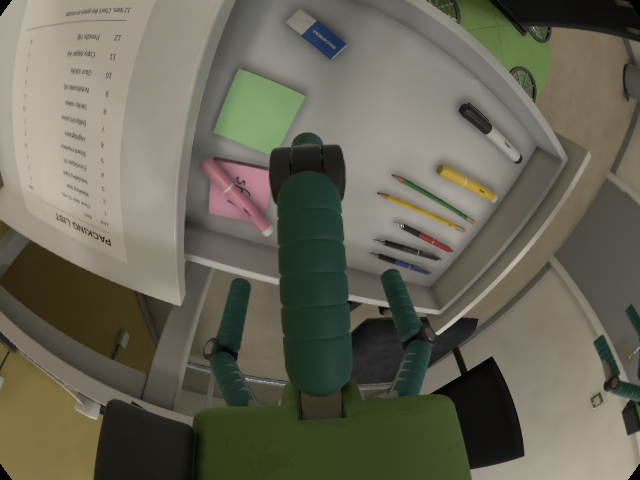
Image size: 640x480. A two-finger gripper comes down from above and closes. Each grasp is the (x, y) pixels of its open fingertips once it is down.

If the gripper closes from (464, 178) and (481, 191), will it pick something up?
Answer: No

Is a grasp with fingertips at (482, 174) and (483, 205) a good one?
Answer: Yes

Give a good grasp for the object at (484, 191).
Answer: [[462, 193], [474, 172]]

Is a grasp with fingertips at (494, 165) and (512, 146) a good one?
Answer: No

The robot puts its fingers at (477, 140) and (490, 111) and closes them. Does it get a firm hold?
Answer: Yes

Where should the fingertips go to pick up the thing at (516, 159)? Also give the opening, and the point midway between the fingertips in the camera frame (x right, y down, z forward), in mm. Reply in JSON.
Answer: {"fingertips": [[485, 146], [498, 124]], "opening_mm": 38, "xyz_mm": [229, -139, 232]}

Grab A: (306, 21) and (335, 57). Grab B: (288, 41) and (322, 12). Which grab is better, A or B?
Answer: B

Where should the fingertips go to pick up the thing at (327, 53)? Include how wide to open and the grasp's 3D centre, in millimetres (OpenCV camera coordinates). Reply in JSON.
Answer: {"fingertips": [[300, 50], [331, 20]], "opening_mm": 45, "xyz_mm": [-4, -201, 169]}

